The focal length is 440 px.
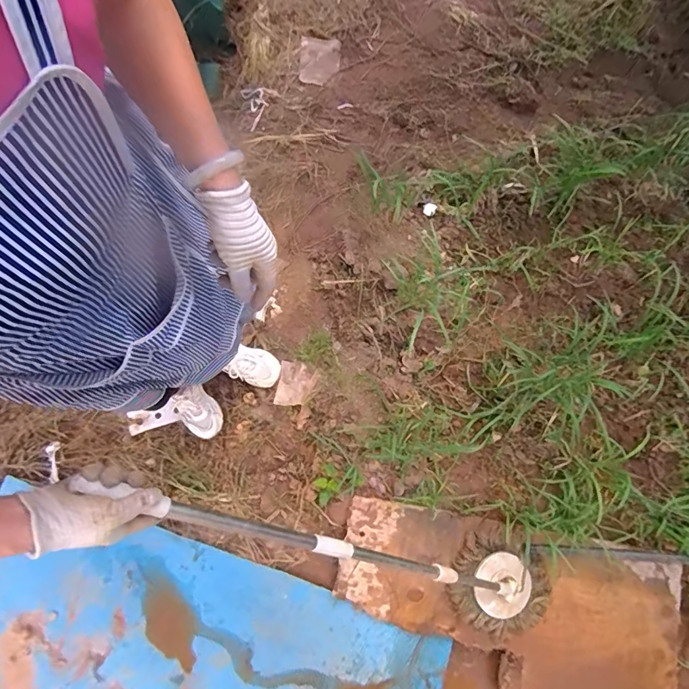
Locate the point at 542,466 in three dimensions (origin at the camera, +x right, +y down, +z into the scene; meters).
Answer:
(0.549, 0.340, 1.213)

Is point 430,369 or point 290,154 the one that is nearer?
point 430,369

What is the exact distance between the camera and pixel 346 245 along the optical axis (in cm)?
131.1

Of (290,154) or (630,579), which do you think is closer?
(630,579)

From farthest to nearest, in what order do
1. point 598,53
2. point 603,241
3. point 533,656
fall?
1. point 598,53
2. point 603,241
3. point 533,656

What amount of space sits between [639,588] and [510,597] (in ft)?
1.280

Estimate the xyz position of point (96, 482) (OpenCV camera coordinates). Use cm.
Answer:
(-27.5, 15.3, 48.3)

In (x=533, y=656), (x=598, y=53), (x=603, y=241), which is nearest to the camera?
(x=533, y=656)

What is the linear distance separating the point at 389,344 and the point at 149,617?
3.162ft

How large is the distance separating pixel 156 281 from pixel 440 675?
118.6 cm

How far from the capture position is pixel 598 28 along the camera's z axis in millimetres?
1490

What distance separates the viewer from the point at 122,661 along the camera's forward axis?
111.0 centimetres

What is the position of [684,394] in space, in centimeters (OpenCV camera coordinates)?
(98.0, 14.5, 125.7)

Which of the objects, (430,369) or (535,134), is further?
(535,134)

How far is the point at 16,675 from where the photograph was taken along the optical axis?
3.607 feet

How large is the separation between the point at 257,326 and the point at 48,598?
0.893 meters

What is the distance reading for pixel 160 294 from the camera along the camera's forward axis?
54.8 cm

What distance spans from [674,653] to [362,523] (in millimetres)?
875

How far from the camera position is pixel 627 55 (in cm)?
156.4

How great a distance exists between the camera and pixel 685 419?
48.68 inches

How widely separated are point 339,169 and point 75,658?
1567 mm

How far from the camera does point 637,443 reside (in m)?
1.240

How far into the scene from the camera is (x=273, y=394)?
126.7 centimetres
